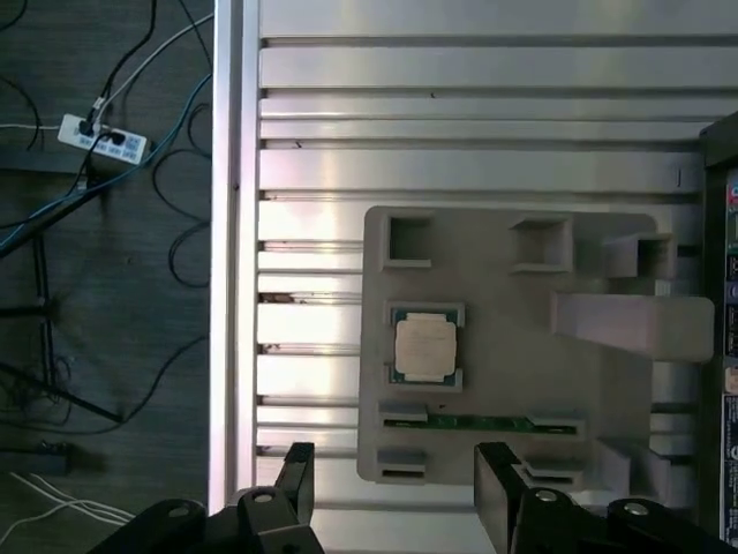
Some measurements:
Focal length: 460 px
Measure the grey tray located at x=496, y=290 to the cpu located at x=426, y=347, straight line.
The distance is about 7 cm.
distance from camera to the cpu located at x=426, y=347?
Looks like 33 cm.
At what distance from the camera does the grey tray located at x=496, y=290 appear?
About 34 cm.
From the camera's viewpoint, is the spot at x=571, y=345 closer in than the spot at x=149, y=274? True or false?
true
